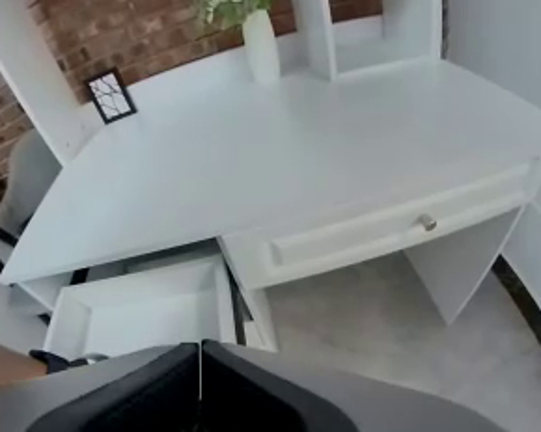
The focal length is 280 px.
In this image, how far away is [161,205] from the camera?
1.332ft

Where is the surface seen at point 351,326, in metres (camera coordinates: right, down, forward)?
(0.288, 0.382, 0.963)

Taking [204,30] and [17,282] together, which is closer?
[17,282]

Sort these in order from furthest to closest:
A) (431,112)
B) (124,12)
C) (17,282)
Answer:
(124,12) → (431,112) → (17,282)

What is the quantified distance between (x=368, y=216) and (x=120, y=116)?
73.1 centimetres

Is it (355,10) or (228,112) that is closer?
(228,112)

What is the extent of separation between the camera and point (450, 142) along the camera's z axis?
0.403m

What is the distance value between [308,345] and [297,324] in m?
0.084

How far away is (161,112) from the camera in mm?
686

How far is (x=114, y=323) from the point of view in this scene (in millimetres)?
483

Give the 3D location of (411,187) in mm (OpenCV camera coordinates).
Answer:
(195, -38, 383)

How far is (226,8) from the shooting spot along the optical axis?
48.5 cm

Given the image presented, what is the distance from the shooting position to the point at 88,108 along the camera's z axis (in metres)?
0.697

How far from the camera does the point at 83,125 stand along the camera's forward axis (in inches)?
27.09

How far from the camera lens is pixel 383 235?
1.443 ft

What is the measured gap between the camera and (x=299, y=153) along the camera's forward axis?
0.441m

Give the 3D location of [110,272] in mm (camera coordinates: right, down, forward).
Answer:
(-312, 118, 498)

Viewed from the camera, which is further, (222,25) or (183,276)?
(222,25)

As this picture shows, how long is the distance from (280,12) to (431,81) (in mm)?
473

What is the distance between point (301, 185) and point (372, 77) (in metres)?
0.388

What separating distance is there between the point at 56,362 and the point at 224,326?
22.1 centimetres

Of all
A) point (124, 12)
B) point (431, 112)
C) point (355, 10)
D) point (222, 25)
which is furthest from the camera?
point (355, 10)

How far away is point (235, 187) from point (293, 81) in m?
0.391
